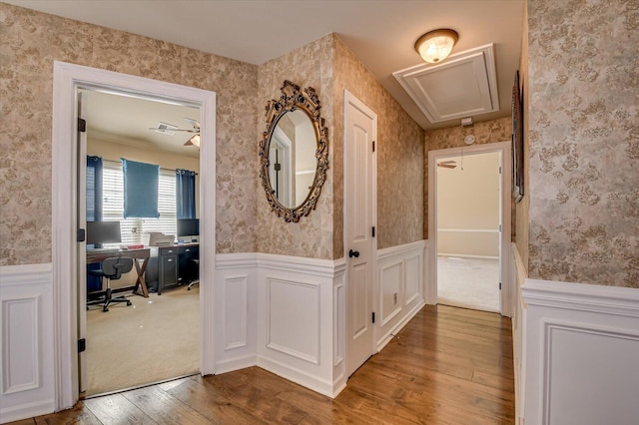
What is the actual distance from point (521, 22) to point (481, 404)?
2533mm

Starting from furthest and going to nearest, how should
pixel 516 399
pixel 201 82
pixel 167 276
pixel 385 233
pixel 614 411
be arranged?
pixel 167 276 > pixel 385 233 > pixel 201 82 > pixel 516 399 > pixel 614 411

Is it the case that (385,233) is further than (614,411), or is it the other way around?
(385,233)

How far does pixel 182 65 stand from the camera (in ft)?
7.29

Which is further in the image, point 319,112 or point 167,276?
point 167,276

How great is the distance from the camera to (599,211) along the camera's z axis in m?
1.18

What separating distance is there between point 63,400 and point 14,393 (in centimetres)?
26

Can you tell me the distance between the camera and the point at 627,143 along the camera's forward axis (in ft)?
3.74

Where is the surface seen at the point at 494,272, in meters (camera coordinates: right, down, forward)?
(3.78, 1.30, 6.23)

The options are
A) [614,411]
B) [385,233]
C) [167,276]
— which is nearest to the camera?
[614,411]

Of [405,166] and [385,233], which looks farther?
[405,166]

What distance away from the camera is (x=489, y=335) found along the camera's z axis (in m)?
3.04

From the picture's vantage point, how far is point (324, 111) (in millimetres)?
2080

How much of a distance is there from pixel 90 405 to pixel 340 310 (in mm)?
1762

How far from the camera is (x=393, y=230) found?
313 cm

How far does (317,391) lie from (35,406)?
1769 mm

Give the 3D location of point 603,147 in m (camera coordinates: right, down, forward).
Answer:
(1.15, -0.27, 1.17)

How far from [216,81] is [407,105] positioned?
2.08 metres

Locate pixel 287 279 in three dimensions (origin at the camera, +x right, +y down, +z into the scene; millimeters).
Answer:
(-255, 530, 2270)

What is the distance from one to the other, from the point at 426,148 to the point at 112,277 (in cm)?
495

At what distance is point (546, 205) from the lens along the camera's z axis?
1265 mm

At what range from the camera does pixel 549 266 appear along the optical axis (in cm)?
126

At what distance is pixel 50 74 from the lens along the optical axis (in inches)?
72.3
